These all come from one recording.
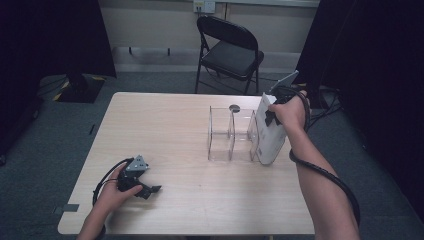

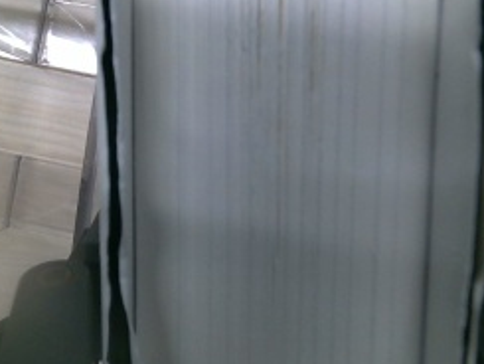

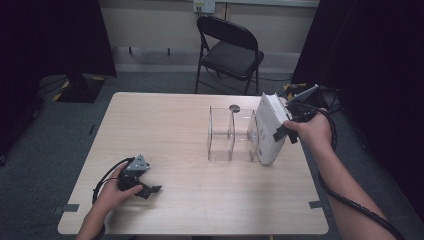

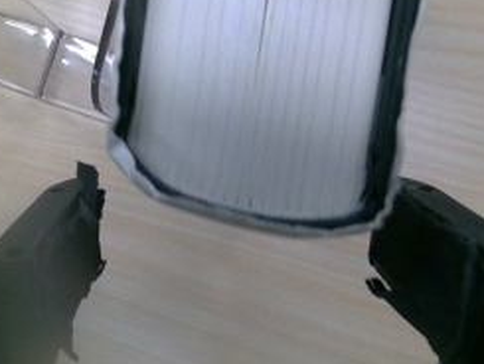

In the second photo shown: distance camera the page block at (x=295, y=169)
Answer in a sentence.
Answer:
That's 2.5 in.
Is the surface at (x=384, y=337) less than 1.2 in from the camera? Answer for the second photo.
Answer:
no
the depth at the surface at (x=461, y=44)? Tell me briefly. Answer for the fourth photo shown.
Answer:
Roughly 10.7 in from the viewpoint.
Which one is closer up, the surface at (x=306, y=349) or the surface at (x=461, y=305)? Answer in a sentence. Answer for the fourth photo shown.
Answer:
The surface at (x=461, y=305) is closer to the camera.
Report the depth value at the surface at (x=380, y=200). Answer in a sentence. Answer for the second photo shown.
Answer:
It's roughly 2.5 in from the lens.
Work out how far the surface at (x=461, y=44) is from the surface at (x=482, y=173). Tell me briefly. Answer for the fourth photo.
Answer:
Approximately 3.1 in.
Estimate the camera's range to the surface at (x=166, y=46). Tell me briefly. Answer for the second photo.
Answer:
2.4 in or so.
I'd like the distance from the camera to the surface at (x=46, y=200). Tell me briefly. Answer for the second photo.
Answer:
Somewhere near 10.0 in.
